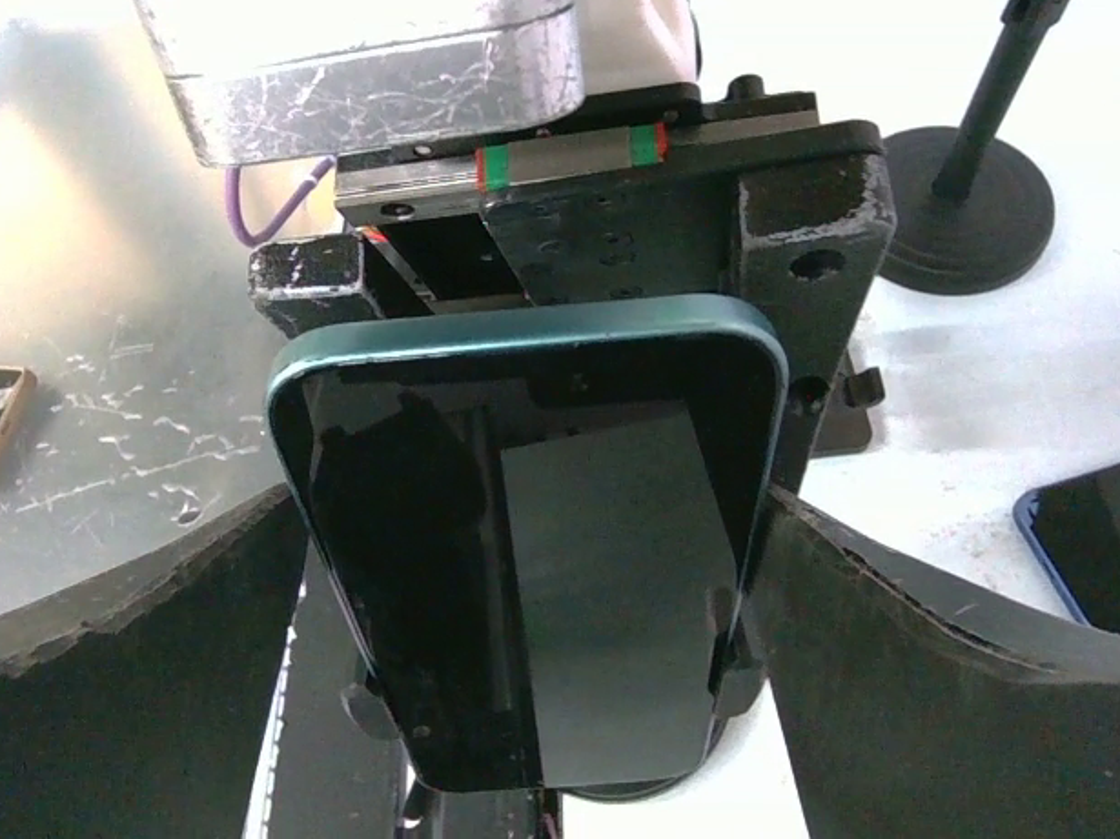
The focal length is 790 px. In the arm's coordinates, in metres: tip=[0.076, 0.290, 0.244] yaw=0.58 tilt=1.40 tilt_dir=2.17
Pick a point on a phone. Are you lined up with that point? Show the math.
Phone: pixel (529, 446)
Where the gripper would land, going straight down: (518, 497)
Error right in the picture ≈ 0.007 m
Error up in the picture ≈ -0.007 m, ignoring height (the point only appears above the landing spot because of the viewpoint)
Picture right, in the arm's axes = (cos(yaw), sin(yaw)) = (cos(0.58), sin(0.58)) = (0.836, 0.548)
Picture up, in the arm's axes = (-sin(yaw), cos(yaw)) = (-0.548, 0.836)
Move = error right × picture right + error up × picture up = 0.007 × (0.836, 0.548) + (-0.007) × (-0.548, 0.836) = (0.010, -0.002) m
New position = tip + move = (0.076, 0.290) + (0.010, -0.002) = (0.086, 0.288) m
Distance to move = √(0.010² + (-0.002)²) = 0.010 m
Lined up (within 0.02 m)? 0.010 < 0.02, so yes
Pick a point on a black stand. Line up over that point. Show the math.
Black stand: pixel (973, 192)
Where the gripper would land, going straight down: (518, 497)
Error right in the picture ≈ 0.220 m
Error up in the picture ≈ 0.254 m
Picture right, in the arm's axes = (cos(yaw), sin(yaw)) = (cos(0.58), sin(0.58)) = (0.836, 0.548)
Picture up, in the arm's axes = (-sin(yaw), cos(yaw)) = (-0.548, 0.836)
Move = error right × picture right + error up × picture up = 0.220 × (0.836, 0.548) + 0.254 × (-0.548, 0.836) = (0.045, 0.333) m
New position = tip + move = (0.076, 0.290) + (0.045, 0.333) = (0.121, 0.623) m
Distance to move = √(0.045² + 0.333²) = 0.336 m
Lined up already (within 0.02 m)? 0.336 ≥ 0.02, so no
